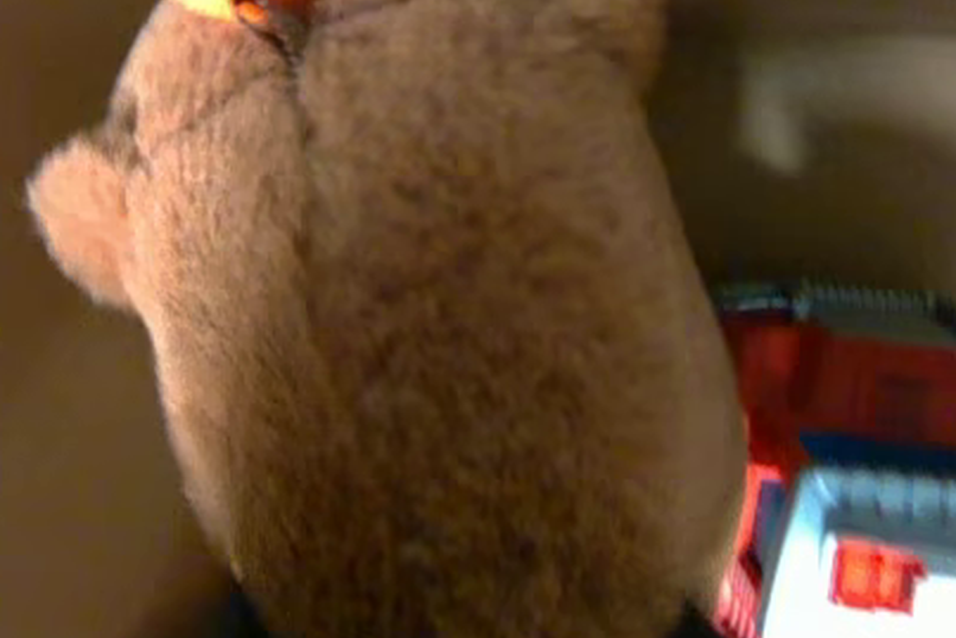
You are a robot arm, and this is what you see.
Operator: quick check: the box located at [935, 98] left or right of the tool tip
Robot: right
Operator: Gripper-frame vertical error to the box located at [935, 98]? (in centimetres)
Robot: up by 4.4
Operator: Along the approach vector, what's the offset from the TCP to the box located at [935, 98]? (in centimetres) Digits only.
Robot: 8.3
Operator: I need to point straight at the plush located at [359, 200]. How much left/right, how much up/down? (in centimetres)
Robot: left by 0.9, up by 4.8
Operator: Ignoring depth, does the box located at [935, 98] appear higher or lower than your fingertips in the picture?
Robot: higher
